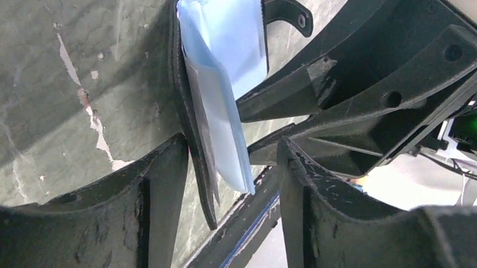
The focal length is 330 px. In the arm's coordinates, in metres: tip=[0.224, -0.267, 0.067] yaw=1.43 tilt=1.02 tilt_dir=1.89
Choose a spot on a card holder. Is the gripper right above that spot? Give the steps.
Card holder: at (216, 10)
Where the gripper would land: (222, 136)
Offset right in the picture ≈ 0.054 m
Offset up in the picture ≈ 0.042 m
Picture right, in the arm's axes = (cos(yaw), sin(yaw)) = (cos(1.43), sin(1.43)) = (0.140, 0.990)
Picture up, in the arm's axes = (-sin(yaw), cos(yaw)) = (-0.990, 0.140)
Move = offset right × picture right + offset up × picture up = 0.054 × (0.140, 0.990) + 0.042 × (-0.990, 0.140) = (-0.034, 0.059) m
Goal = tip + move = (0.224, -0.267) + (-0.034, 0.059) = (0.190, -0.208) m
Distance to move = √((-0.034)² + 0.059²) = 0.068 m
Lined up (within 0.02 m)? 0.068 ≥ 0.02, so no
